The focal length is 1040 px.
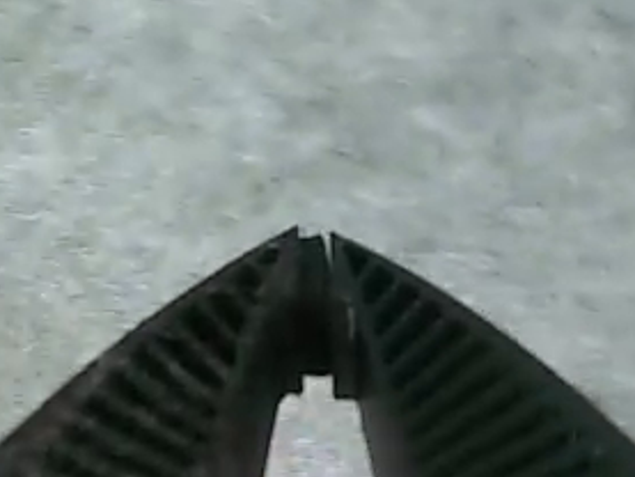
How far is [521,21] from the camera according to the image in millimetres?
236

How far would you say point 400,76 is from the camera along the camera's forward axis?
246 millimetres

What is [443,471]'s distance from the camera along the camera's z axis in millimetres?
98

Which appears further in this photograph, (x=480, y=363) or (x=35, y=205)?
(x=35, y=205)

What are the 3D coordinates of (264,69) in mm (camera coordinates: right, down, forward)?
(-13, -41, 251)

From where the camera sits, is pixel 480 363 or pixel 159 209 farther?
pixel 159 209

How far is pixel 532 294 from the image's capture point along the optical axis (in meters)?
0.261

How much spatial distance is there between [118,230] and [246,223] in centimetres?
3.4

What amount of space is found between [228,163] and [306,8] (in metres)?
0.045

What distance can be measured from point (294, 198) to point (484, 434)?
0.166 metres

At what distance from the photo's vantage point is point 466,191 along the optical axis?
0.254 metres

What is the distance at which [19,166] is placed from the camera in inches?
10.75

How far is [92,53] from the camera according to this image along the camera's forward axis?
0.258 meters

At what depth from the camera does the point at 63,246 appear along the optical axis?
28.0cm

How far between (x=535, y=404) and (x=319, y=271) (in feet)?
0.129

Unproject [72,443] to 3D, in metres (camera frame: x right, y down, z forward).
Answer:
(-0.022, 0.018, 0.099)

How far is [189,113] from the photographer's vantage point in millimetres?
259

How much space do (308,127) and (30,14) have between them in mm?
73

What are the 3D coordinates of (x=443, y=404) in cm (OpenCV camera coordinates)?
(1.3, 1.6, 10.6)

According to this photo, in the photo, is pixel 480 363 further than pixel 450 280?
No

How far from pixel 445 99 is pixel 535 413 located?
0.501ft
